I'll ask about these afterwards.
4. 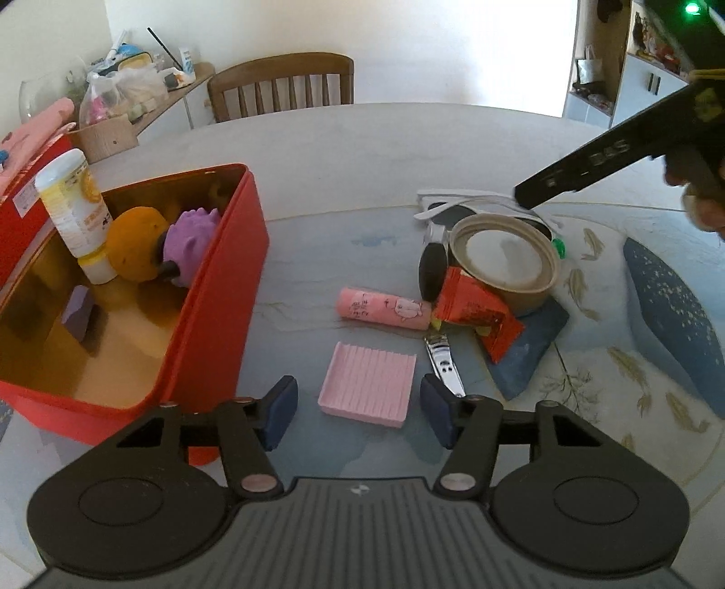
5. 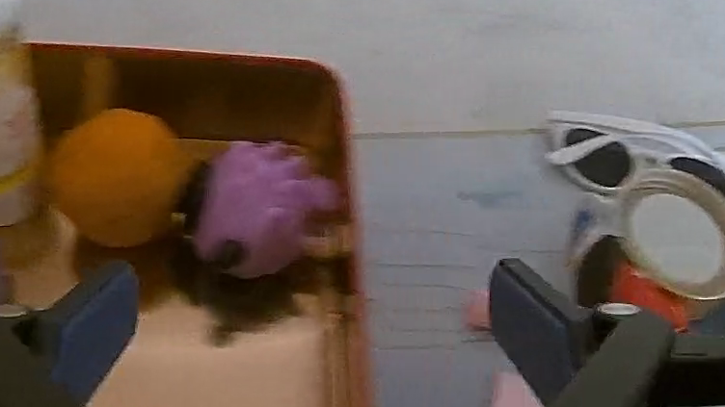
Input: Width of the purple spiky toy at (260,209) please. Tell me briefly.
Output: Around 4.6cm across.
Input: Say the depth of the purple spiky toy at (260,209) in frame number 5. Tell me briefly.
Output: Close to 25.5cm.
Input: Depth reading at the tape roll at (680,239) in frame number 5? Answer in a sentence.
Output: That's 30.2cm.
